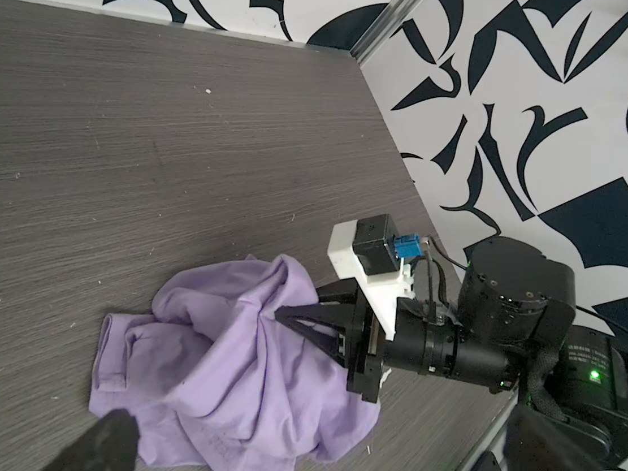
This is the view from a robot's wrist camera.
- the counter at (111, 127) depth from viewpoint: 0.439 meters.
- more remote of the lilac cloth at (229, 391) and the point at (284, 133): The point at (284, 133).
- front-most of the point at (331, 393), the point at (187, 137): The point at (331, 393).
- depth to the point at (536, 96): 0.636 meters.
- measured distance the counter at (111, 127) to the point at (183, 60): 0.161 meters.
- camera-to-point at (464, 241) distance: 0.782 meters.
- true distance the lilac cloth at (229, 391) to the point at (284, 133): 0.399 meters.
